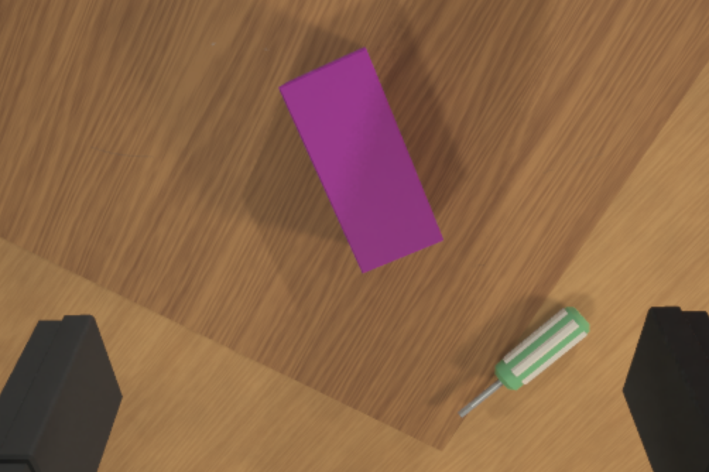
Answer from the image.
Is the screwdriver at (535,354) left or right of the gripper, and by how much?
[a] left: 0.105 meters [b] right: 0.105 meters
b
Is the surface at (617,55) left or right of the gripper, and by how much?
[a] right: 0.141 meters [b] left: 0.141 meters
a
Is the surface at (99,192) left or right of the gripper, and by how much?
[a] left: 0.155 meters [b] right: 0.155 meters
a
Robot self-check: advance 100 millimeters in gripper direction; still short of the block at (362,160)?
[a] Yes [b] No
a
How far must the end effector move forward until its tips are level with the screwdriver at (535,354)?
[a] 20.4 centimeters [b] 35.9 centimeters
a
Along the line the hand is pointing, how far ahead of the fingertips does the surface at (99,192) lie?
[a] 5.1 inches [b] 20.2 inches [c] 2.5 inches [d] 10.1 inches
d
